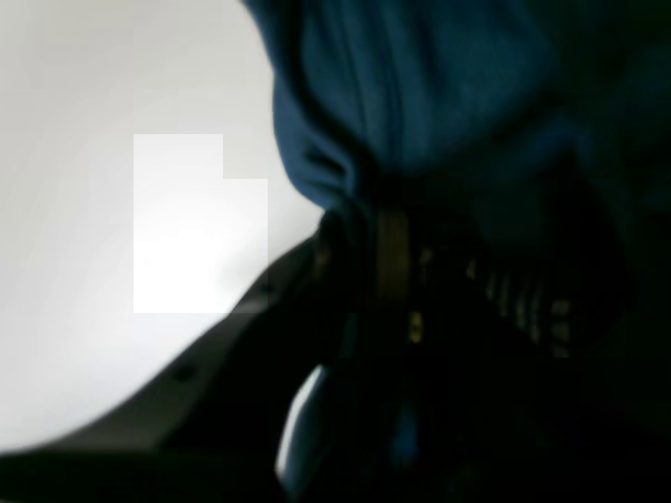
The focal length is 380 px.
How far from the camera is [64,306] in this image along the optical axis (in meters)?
0.134

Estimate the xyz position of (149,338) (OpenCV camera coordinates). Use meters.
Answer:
(-0.063, 0.030, 0.135)

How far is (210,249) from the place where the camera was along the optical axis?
12.5 cm

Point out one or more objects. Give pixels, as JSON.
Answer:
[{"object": "t-shirt", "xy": [413, 91]}]

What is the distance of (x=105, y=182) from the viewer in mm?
123

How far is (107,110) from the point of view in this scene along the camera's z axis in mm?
118

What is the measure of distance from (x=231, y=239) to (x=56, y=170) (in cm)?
5.7

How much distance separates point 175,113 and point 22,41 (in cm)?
4.7

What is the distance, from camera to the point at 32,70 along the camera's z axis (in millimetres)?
117

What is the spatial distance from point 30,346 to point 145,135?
8.6 centimetres

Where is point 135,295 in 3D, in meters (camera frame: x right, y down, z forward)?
(-0.066, 0.015, 0.131)

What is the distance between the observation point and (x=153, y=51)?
4.44 inches

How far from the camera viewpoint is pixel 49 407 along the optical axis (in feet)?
0.476

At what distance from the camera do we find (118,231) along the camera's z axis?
0.415 feet

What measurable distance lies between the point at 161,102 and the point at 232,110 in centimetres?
2.0
